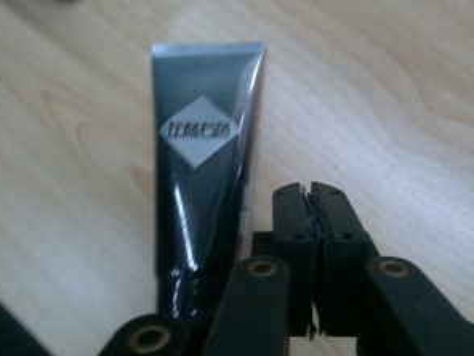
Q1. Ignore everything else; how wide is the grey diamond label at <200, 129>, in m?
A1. 0.029 m.

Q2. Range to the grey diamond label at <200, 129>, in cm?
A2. 16.7 cm.

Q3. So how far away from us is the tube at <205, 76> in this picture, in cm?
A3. 17.9 cm.

